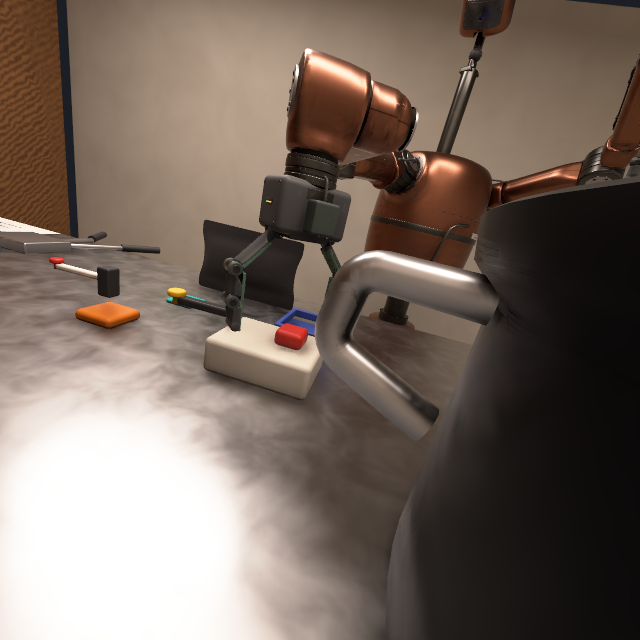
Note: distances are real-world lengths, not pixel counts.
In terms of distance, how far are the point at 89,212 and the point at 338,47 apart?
2.25 metres

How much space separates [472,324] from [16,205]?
325.7cm

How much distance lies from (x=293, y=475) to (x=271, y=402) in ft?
0.39

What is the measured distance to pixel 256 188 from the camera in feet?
6.81

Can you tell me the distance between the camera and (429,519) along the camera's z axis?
0.17m

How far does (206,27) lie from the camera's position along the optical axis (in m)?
1.87

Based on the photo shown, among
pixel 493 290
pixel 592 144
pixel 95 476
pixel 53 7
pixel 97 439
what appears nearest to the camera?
pixel 493 290

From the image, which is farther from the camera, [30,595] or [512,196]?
[512,196]

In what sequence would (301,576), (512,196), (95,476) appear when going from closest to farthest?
(301,576)
(95,476)
(512,196)

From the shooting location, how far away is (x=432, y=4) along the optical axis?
63.00 inches

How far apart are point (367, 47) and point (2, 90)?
224.7 cm

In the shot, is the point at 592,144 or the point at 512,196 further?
the point at 592,144

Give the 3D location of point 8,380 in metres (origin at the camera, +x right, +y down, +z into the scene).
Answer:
(-0.353, 0.068, 0.331)

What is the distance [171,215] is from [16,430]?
2.36 meters

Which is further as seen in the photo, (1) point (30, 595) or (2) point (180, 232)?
(2) point (180, 232)

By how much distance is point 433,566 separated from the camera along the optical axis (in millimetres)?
153

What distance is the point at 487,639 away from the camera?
108 mm

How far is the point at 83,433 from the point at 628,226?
396 mm

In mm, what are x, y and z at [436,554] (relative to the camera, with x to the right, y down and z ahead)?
(61, 123, 154)

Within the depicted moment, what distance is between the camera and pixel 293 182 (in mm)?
308

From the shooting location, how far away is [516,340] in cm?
13.2

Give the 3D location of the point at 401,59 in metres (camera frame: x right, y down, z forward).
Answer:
(0.473, -1.511, 1.696)

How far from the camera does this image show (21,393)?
31.7cm
